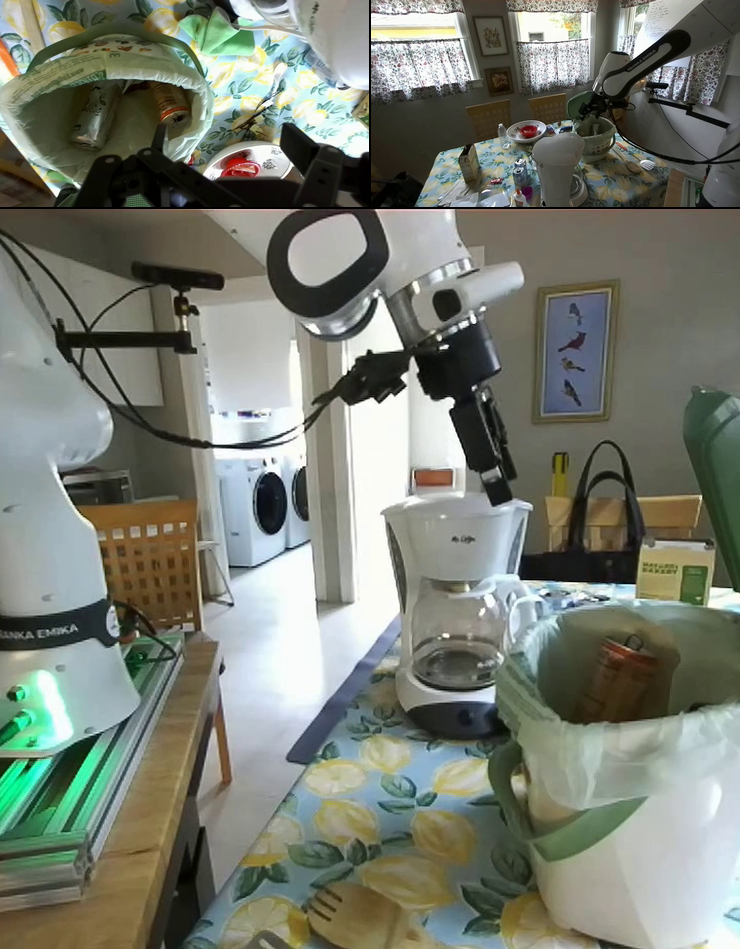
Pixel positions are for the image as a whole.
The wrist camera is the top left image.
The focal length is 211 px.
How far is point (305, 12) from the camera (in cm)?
20.5
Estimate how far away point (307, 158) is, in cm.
12.8
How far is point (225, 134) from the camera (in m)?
0.694
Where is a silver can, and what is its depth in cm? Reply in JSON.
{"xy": [96, 114], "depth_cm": 37.0}
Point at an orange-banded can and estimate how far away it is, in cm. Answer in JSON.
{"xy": [171, 100], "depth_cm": 34.5}
